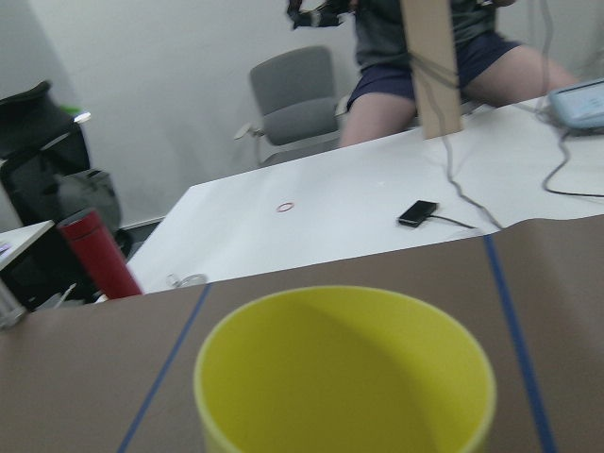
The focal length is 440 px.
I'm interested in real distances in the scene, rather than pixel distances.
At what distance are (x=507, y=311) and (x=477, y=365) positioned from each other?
381 mm

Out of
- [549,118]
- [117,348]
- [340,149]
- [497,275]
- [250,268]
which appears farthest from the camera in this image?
[340,149]

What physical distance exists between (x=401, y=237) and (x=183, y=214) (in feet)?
1.813

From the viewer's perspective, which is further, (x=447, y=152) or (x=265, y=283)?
(x=447, y=152)

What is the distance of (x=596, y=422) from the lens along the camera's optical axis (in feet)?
1.103

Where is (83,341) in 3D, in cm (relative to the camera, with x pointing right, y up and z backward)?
(-33.9, -17.5, -67.8)

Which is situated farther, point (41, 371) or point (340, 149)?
point (340, 149)

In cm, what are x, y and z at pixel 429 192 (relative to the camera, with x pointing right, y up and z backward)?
(24.0, 6.8, -82.2)

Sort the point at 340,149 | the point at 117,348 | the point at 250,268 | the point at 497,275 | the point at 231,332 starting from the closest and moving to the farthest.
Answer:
the point at 231,332 < the point at 497,275 < the point at 117,348 < the point at 250,268 < the point at 340,149

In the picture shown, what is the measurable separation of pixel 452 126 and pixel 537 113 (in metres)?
0.171

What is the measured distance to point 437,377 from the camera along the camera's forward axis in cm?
13.1

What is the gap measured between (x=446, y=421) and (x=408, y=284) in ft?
1.420

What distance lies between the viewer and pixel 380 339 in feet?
0.463

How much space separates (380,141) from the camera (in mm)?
1026

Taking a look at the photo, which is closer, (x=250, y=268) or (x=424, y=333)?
(x=424, y=333)

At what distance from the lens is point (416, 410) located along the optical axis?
0.463 ft

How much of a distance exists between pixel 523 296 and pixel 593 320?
2.64 inches

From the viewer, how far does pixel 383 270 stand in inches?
23.52

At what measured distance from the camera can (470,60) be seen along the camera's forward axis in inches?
41.86

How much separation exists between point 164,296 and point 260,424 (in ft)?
2.059

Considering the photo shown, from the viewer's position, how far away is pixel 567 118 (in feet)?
2.718

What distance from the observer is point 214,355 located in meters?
0.120

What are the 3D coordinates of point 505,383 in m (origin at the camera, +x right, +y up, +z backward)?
(0.180, -0.138, -0.388)
